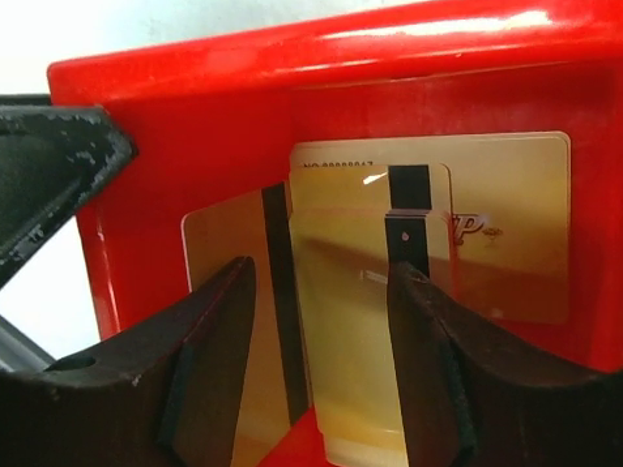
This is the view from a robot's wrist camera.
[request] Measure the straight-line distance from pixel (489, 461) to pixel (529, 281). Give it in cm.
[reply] 8.7 centimetres
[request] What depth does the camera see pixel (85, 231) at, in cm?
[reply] 11.2 centimetres
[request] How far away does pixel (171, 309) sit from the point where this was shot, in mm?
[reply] 104 millimetres
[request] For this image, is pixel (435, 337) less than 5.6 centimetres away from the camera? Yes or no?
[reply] no
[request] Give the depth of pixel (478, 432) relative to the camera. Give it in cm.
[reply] 6.5 centimetres
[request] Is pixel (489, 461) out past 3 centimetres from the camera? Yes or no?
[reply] yes
